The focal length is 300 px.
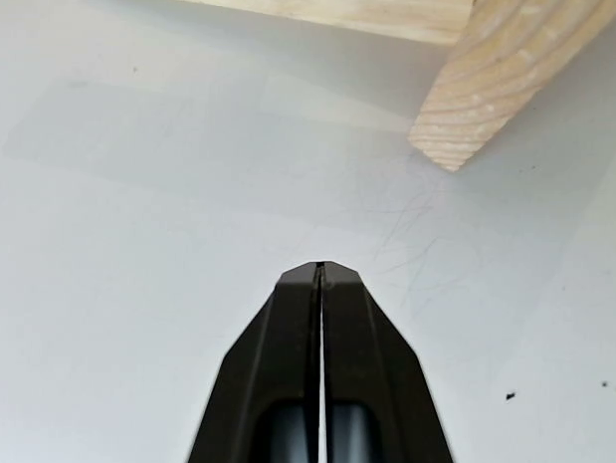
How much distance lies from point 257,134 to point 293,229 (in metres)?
0.06

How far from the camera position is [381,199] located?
0.486ft

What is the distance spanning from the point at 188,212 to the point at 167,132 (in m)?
0.05

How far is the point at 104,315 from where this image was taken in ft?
0.50

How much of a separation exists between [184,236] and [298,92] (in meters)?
0.10

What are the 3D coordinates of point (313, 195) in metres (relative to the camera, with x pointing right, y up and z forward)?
(0.003, 0.018, 0.155)

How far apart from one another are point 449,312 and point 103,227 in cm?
18.0

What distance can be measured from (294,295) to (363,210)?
8.6cm

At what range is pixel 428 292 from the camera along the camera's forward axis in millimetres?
130

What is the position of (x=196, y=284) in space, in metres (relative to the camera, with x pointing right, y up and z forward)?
(-0.055, -0.026, 0.149)

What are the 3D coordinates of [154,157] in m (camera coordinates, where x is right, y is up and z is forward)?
(-0.087, 0.042, 0.178)

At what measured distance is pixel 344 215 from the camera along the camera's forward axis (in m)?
0.15

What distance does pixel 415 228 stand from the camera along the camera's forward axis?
0.14 m

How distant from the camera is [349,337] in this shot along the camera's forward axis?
61 millimetres

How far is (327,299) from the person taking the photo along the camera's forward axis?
0.07 meters

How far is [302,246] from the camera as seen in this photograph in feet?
0.48

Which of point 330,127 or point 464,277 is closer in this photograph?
point 464,277

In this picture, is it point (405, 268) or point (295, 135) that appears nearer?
point (405, 268)

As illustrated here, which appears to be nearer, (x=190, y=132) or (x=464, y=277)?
(x=464, y=277)

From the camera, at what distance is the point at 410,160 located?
153mm

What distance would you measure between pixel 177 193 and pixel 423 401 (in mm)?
156
